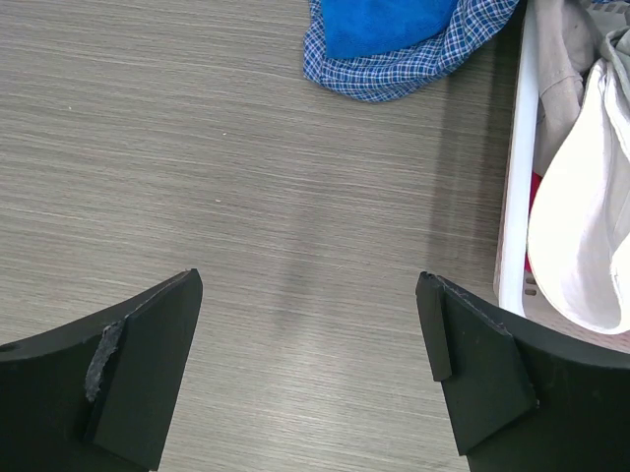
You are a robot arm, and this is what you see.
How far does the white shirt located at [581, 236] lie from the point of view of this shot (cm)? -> Looks like 24.6 cm.
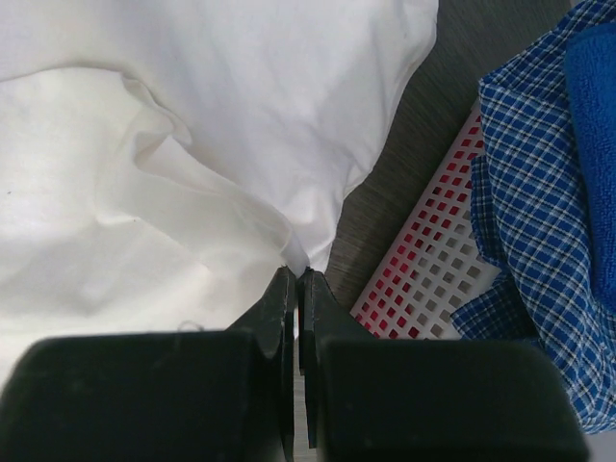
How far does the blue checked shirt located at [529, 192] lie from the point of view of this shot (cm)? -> Looks like 15.5 cm.
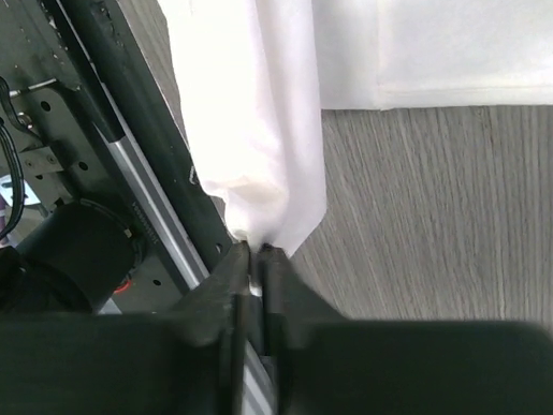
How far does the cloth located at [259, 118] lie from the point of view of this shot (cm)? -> Looks like 14.1 cm.
